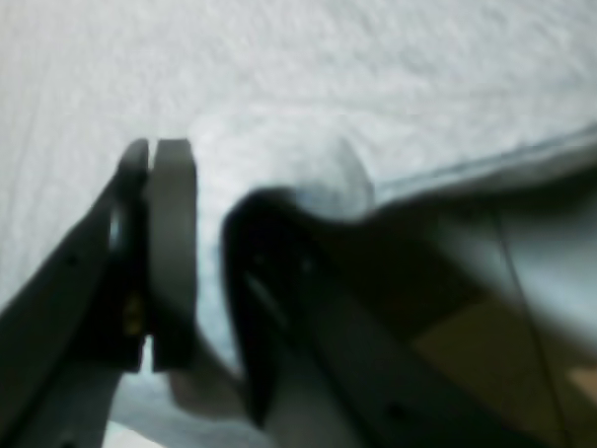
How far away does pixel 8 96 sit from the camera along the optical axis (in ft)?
1.22

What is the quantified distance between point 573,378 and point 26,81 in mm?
359

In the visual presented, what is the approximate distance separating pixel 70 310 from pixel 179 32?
234 mm

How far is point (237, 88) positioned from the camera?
24.7 cm

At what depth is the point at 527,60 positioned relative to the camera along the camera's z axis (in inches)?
7.13

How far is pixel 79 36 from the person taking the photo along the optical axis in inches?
12.77

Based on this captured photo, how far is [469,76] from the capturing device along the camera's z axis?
191 mm

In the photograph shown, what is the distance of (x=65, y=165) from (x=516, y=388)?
26.9 centimetres

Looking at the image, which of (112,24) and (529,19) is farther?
(112,24)

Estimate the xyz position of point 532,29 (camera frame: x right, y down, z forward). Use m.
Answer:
(0.070, -0.061, 0.185)

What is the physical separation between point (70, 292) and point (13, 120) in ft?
1.15

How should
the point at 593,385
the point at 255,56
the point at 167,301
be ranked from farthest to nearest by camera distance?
the point at 255,56, the point at 593,385, the point at 167,301

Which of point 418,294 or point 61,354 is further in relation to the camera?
point 418,294

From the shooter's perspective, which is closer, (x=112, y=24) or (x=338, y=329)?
(x=338, y=329)

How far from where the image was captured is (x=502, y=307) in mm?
182

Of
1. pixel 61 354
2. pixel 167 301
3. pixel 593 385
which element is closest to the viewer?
pixel 61 354

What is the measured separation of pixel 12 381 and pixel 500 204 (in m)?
0.15

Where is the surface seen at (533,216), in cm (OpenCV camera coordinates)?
(6.5, -0.2, 17.2)

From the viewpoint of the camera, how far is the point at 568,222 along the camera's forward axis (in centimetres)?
16.9

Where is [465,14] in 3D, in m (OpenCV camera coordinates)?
(0.054, -0.071, 0.196)

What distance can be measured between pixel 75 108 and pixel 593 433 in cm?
29.6

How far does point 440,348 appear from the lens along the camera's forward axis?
18.4cm

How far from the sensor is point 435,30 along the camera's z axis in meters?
0.20
